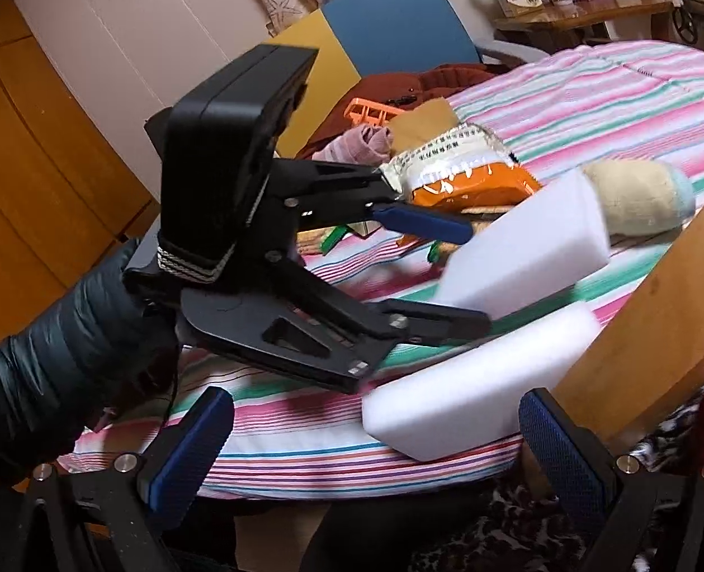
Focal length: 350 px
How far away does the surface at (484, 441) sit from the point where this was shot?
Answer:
Around 14.1 cm.
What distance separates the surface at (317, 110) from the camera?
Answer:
Close to 102.6 cm.
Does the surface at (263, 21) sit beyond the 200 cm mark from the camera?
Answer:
no
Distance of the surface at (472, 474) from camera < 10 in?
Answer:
yes
